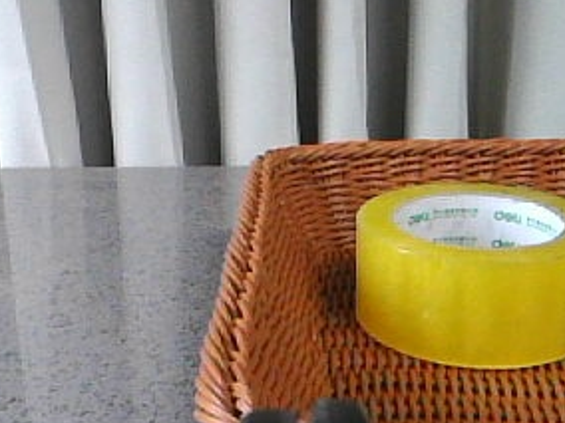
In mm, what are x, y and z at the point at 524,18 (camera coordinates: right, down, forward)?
(186, -148, 747)

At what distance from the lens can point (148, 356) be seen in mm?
460

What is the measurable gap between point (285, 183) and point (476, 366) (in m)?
0.165

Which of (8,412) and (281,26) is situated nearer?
(8,412)

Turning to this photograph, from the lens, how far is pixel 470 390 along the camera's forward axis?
0.400 metres

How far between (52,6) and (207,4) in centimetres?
12.0

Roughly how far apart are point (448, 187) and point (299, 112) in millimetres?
319

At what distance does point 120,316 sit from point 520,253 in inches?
8.36

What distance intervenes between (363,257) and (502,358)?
78mm

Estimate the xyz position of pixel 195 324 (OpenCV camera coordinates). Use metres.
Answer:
(-0.043, 0.057, 0.491)

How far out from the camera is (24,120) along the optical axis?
2.532ft

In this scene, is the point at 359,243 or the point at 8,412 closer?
the point at 8,412

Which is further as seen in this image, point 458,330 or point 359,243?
point 359,243

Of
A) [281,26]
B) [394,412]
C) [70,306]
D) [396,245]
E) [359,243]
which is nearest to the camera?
[394,412]

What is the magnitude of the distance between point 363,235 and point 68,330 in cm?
15.9

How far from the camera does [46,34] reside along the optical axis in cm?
75.8

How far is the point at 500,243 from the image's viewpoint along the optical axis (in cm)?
46.7

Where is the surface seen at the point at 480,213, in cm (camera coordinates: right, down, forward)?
(9.7, 0.1, 47.4)

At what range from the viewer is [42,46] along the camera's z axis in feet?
2.482

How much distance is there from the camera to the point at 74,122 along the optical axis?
31.17 inches

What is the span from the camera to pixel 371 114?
0.787m

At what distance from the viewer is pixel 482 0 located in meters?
0.762

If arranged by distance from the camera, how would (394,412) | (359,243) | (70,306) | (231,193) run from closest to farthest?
(394,412) → (359,243) → (70,306) → (231,193)
